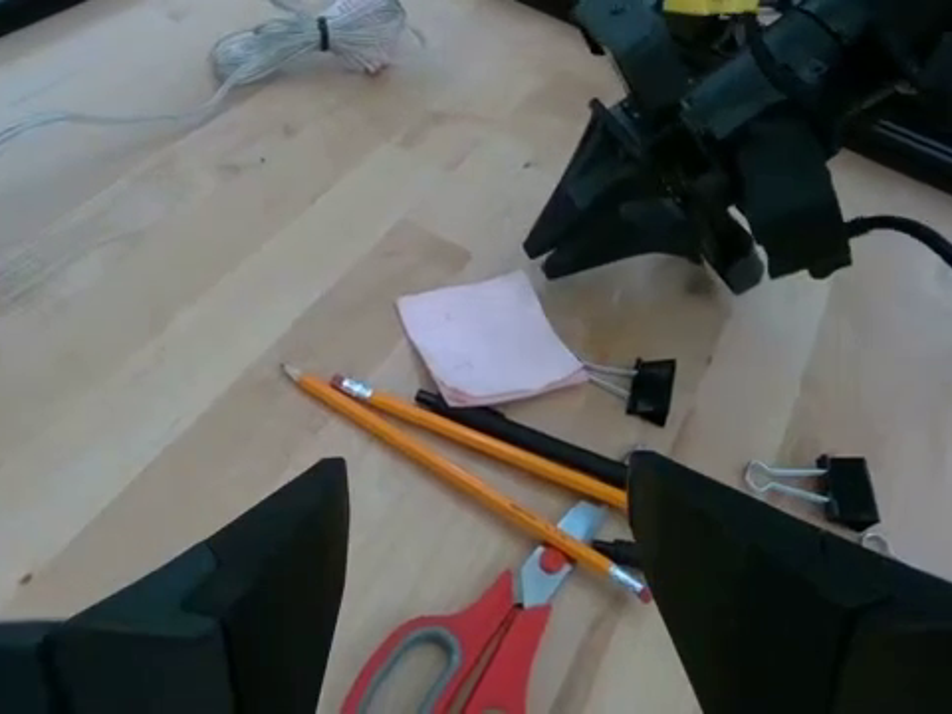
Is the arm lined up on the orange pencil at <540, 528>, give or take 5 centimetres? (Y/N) N
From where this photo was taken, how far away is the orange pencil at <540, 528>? 26.8 centimetres
